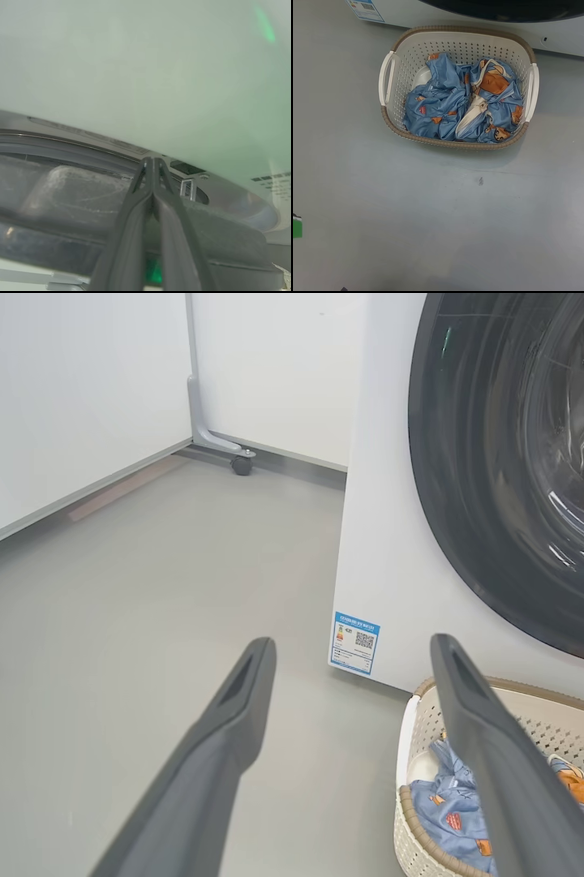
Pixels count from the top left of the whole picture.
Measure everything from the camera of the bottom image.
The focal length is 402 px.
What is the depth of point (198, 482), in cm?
105.3
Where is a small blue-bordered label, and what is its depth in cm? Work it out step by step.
Position in the image: (355, 643)
Edge pixels: (332, 639), (375, 648)
Size in pixels = sqrt((375 - 332)**2 + (648 - 639)**2) = 44 px
Physical size ~ 5.9 cm
Distance = focal length * physical size / size in pixels = 402 * 5.9 / 44 = 53.9 cm
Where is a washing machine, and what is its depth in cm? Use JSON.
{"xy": [378, 495], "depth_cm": 39.1}
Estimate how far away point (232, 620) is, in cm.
69.1
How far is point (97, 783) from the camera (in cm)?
46.3
